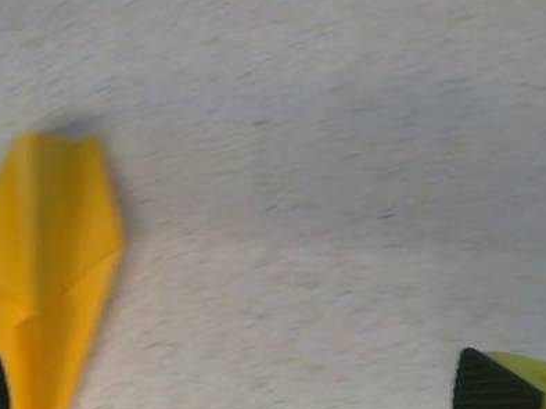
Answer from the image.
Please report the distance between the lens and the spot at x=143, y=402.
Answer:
11.8 in
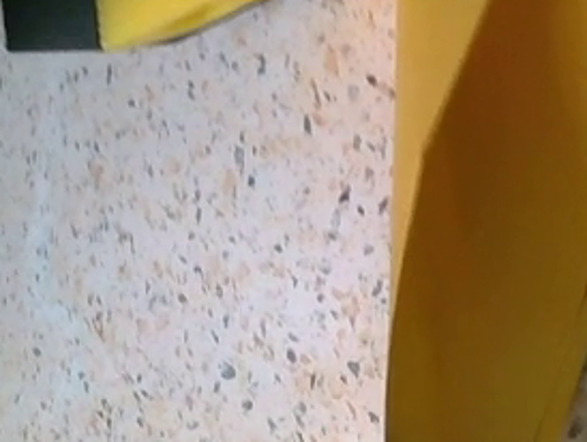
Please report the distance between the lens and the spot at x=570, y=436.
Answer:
4.2 in
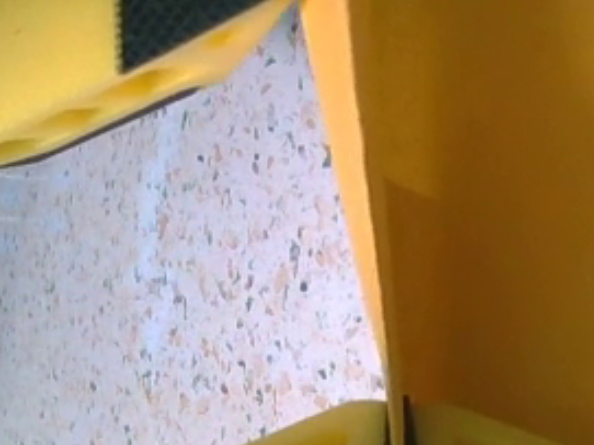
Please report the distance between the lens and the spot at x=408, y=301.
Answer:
4.0 in
